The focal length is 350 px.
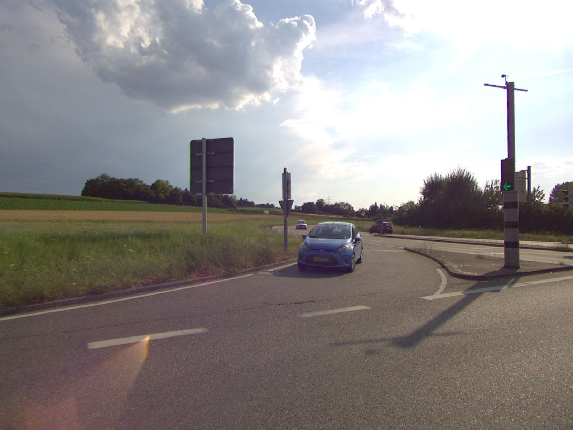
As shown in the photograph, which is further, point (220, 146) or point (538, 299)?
point (220, 146)

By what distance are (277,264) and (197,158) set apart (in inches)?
307

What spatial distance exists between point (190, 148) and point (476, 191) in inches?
1855

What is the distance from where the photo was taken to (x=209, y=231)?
1550cm

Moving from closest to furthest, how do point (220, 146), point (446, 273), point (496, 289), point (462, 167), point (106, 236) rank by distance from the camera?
point (496, 289)
point (446, 273)
point (106, 236)
point (220, 146)
point (462, 167)

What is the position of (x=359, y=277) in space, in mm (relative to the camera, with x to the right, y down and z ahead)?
(1848, 1527, 9021)

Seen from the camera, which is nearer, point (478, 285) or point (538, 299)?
point (538, 299)

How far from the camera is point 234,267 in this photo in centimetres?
943

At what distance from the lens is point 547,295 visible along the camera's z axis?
290 inches

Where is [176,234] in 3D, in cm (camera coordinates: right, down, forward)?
(-427, 72, 1348)

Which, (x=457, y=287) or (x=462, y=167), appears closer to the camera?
(x=457, y=287)

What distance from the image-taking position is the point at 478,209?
49.0 meters

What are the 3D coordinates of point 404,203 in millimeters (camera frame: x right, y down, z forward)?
(24496, -2301, 74318)

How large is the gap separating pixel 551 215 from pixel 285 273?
44985mm

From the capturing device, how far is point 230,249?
10.6m

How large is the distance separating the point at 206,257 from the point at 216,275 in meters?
1.15

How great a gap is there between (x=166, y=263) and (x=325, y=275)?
4106 mm

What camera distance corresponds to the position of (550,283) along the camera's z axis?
28.8 ft

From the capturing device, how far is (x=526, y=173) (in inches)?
528

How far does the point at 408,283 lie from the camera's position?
27.8ft

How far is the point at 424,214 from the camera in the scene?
58813mm

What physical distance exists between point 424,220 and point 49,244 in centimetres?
5614

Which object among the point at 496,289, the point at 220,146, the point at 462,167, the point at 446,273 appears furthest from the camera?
the point at 462,167
